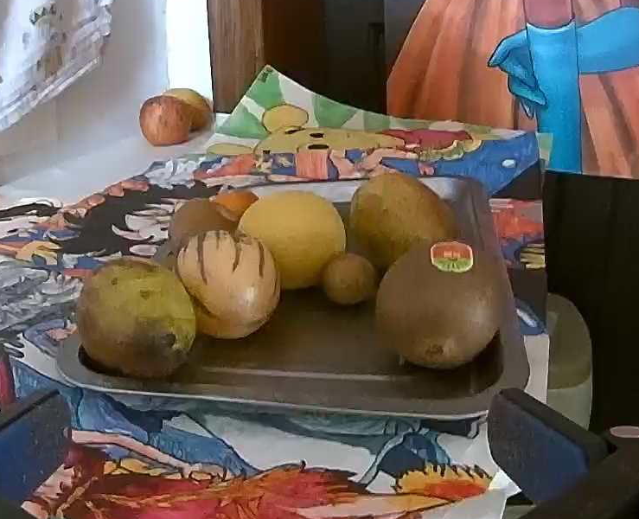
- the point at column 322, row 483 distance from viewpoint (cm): 21.1
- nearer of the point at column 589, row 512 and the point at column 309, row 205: point at column 589, row 512
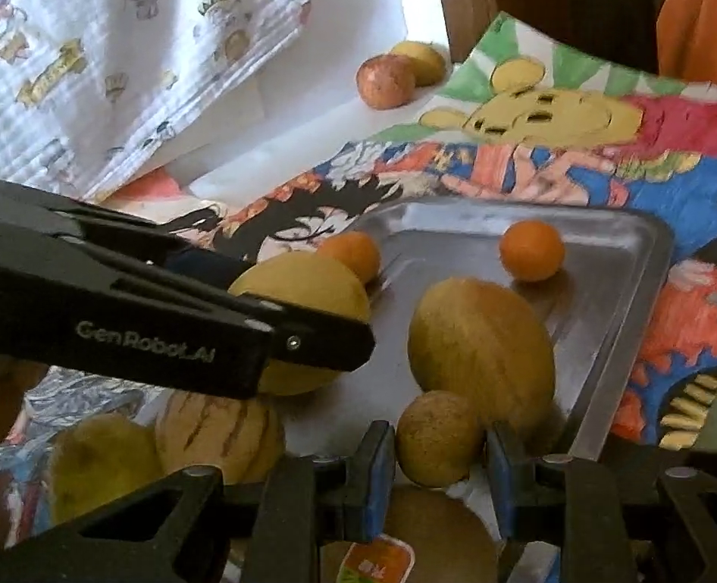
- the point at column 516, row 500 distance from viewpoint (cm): 9.2
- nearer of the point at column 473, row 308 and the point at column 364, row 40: point at column 473, row 308
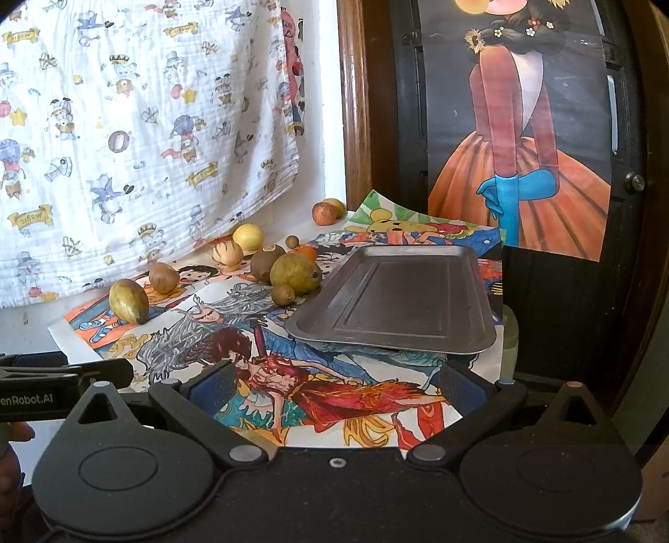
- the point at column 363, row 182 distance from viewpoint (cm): 80.4
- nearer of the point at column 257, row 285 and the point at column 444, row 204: point at column 257, row 285
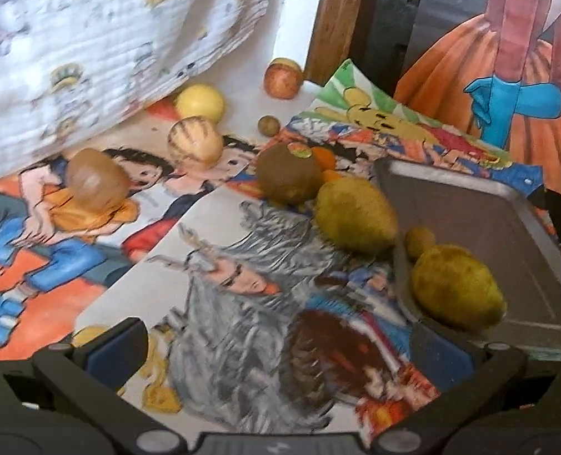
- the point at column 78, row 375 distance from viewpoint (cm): 7.8
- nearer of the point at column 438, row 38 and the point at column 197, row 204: point at column 197, row 204
